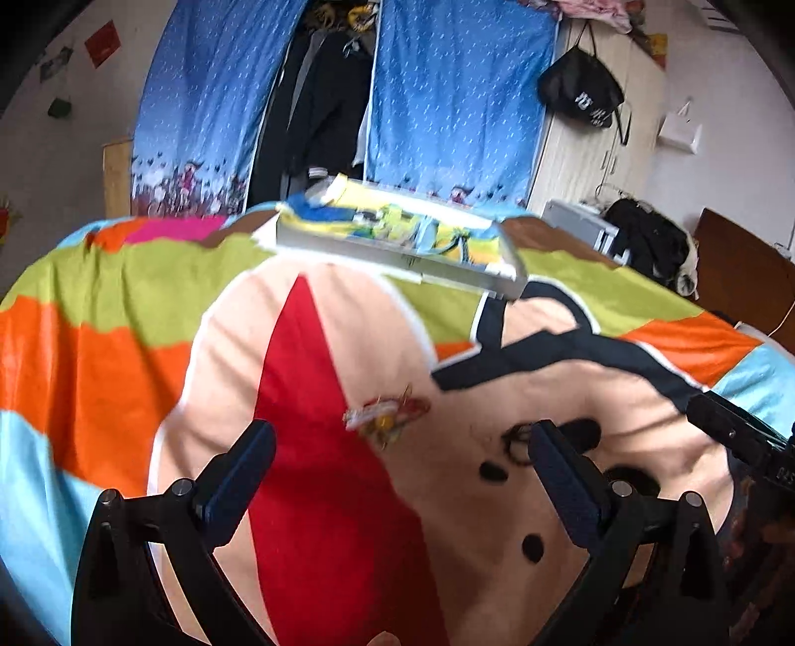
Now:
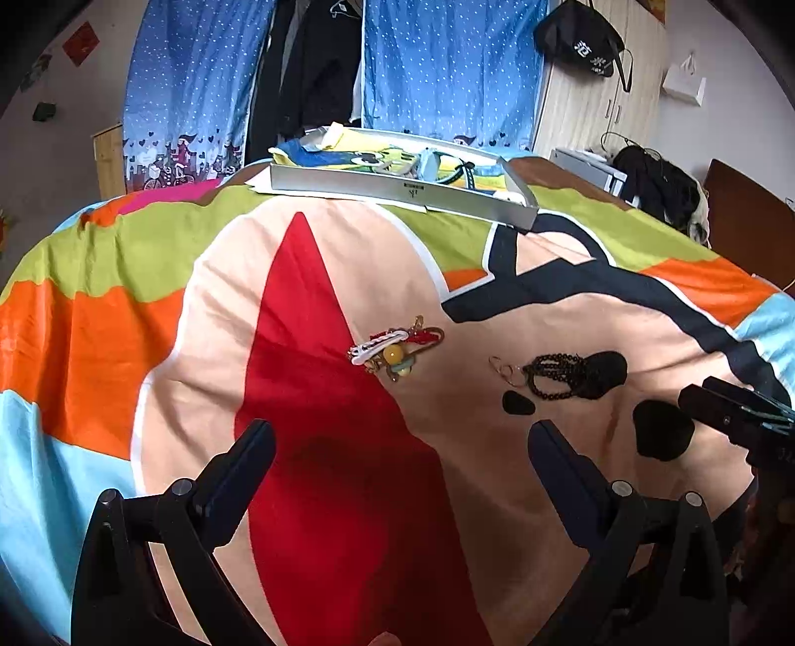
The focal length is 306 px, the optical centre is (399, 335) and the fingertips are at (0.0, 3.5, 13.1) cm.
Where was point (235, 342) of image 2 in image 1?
[239, 400]
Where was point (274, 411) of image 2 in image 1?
[276, 469]
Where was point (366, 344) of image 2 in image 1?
[359, 411]
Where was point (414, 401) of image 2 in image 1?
[401, 467]
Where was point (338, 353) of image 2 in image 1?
[333, 417]
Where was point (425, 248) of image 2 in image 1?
[418, 319]
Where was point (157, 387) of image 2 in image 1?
[169, 439]
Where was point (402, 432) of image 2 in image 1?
[389, 494]
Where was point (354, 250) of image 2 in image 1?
[352, 317]
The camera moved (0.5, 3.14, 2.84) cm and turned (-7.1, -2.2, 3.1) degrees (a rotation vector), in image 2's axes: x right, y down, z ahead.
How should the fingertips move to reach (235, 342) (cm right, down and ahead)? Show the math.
Match in image 1: (239, 400)
Lens distortion: too large to triangulate
Estimated depth ≈ 24.2 cm
Right of the camera ≈ -14.5 cm
Down from the camera ≈ 0.6 cm
From the fingertips = (right, down, depth) - fingertips = (-14.5, 0.6, 24.2) - (0.0, 3.5, 13.1) = (-14.5, -2.9, 11.1) cm
Between the fingers? no
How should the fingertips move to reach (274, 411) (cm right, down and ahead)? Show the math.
Match in image 1: (276, 469)
Lens distortion: too large to triangulate
Estimated depth ≈ 20.2 cm
Right of the camera ≈ -9.0 cm
Down from the camera ≈ 5.5 cm
From the fingertips = (right, down, depth) - fingertips = (-9.0, 5.5, 20.2) - (0.0, 3.5, 13.1) = (-9.0, 2.0, 7.1) cm
Between the fingers? no
